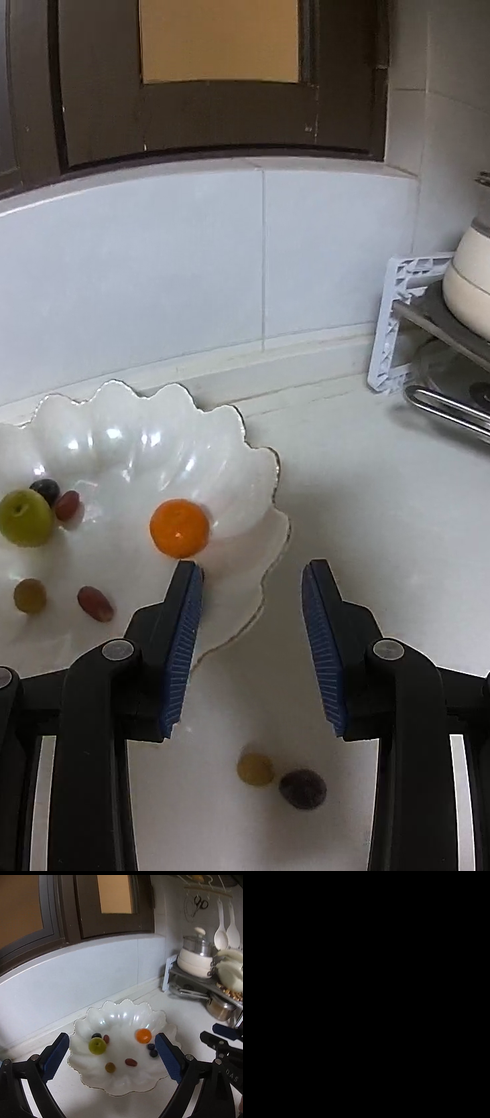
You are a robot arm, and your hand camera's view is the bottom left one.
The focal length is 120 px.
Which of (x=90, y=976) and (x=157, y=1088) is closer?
(x=157, y=1088)

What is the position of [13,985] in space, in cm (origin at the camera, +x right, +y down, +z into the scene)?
(-26.2, -3.1, 18.7)

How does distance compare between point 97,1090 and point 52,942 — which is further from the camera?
point 52,942

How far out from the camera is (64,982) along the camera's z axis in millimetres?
280

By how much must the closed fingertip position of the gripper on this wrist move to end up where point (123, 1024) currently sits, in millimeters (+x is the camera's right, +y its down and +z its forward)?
(17, 51, 235)

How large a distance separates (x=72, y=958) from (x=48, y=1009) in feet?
0.532

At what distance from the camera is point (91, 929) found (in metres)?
0.315

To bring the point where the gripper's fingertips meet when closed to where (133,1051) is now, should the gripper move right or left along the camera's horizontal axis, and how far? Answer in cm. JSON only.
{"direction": "right", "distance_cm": 4.5}

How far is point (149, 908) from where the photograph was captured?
0.403 meters

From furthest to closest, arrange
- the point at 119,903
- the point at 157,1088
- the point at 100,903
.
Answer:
the point at 119,903 → the point at 100,903 → the point at 157,1088

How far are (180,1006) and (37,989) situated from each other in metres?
0.518

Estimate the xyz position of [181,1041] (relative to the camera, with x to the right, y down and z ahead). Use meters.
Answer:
(0.194, 0.139, 0.311)

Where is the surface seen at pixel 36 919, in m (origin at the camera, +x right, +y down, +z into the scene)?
(-0.279, -0.270, 0.243)

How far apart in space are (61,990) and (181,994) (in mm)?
515

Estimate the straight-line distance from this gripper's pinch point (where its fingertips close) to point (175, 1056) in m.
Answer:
0.077

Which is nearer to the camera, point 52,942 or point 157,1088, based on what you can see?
point 157,1088

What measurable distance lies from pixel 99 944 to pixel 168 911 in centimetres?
37.9

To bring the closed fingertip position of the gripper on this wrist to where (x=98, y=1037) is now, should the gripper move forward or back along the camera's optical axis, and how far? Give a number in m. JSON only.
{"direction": "forward", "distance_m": 0.157}

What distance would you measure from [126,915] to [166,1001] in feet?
1.282

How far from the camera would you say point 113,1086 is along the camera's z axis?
18.6 cm

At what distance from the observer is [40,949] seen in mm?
283

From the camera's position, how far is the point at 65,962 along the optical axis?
10.22 inches

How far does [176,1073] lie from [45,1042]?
38.8 centimetres

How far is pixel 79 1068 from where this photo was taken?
0.691ft

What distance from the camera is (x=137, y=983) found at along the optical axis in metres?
0.474

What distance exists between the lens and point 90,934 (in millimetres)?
320

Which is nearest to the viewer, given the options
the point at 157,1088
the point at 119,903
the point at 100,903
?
the point at 157,1088
